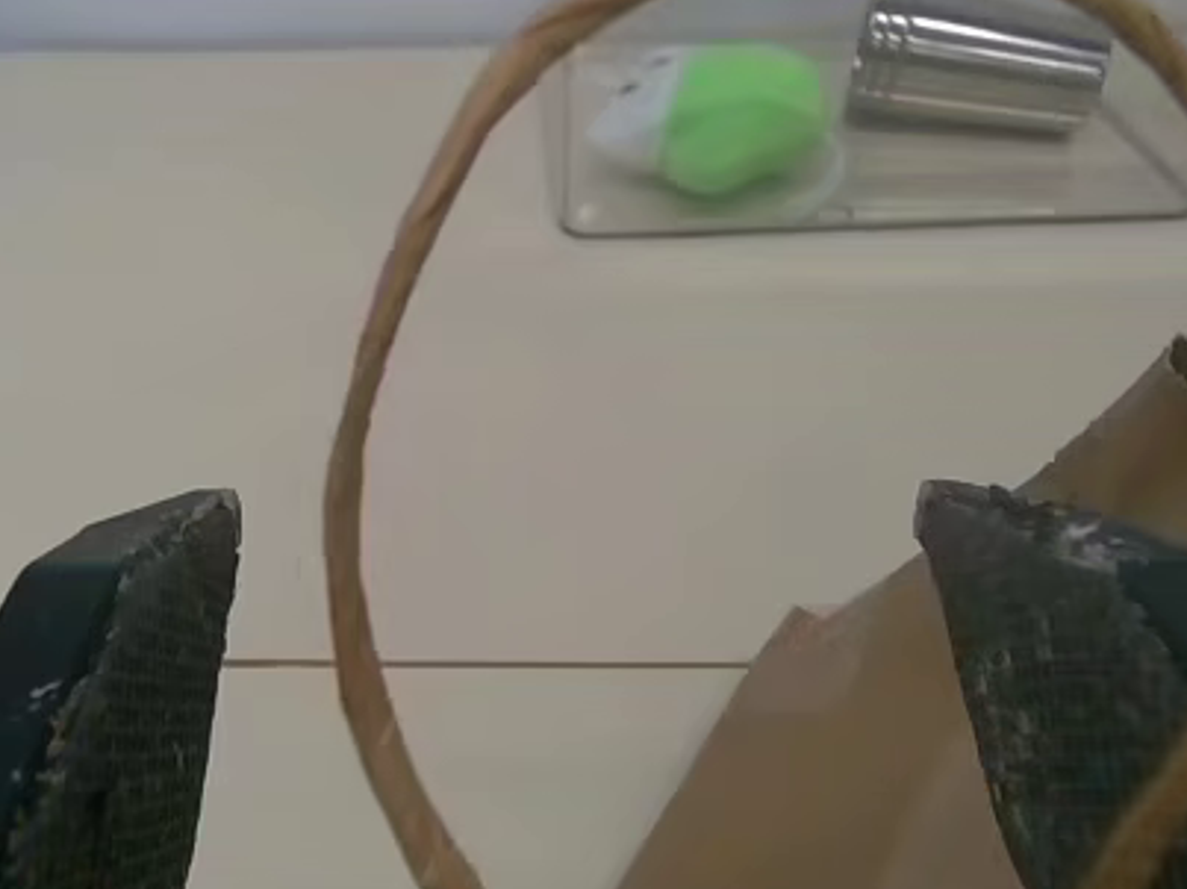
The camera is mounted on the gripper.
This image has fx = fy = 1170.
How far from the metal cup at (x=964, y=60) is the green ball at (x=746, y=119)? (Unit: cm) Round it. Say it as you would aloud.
ten centimetres
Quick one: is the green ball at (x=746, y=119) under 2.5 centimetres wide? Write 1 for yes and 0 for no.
0
